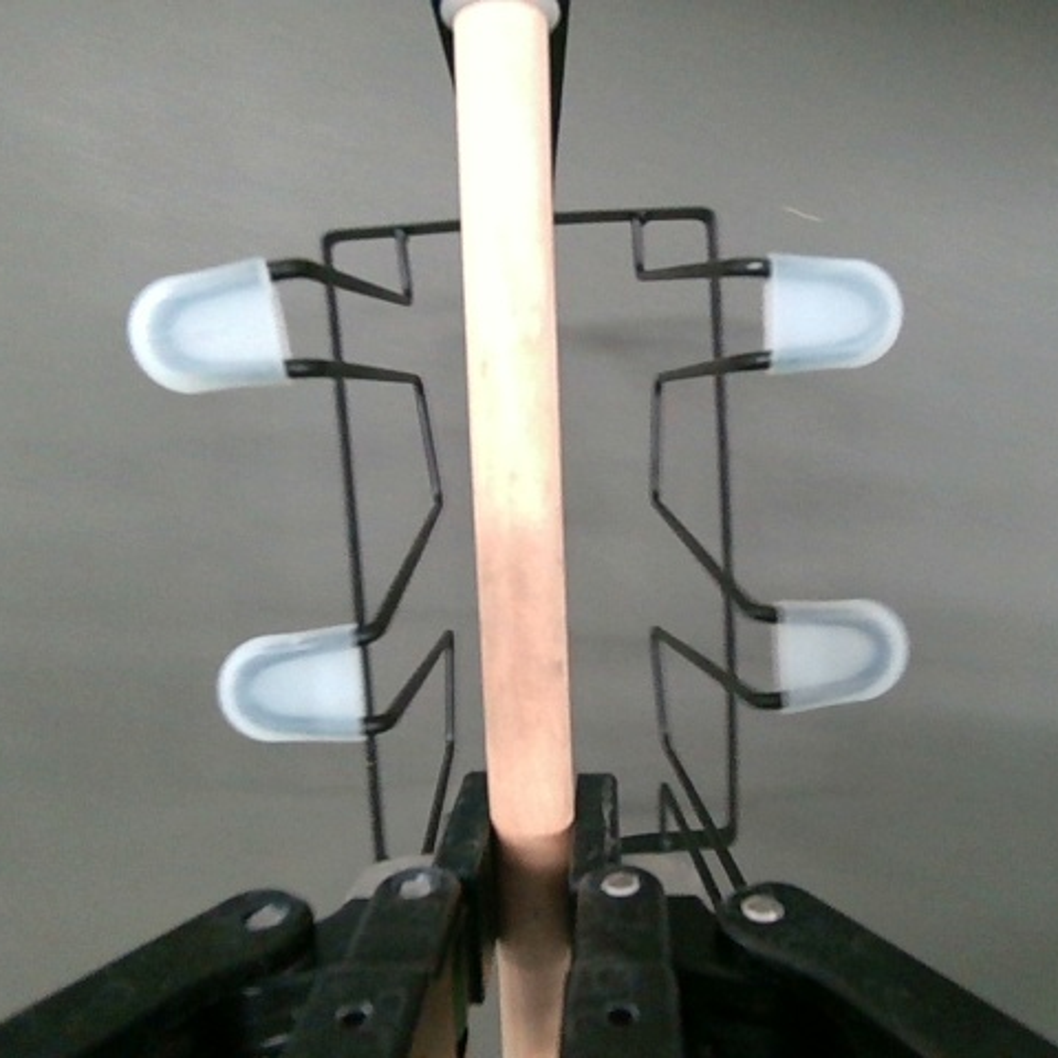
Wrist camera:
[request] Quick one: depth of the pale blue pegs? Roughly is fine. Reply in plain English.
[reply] Close to 0.14 m.
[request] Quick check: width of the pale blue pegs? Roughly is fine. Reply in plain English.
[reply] 0.03 m wide.
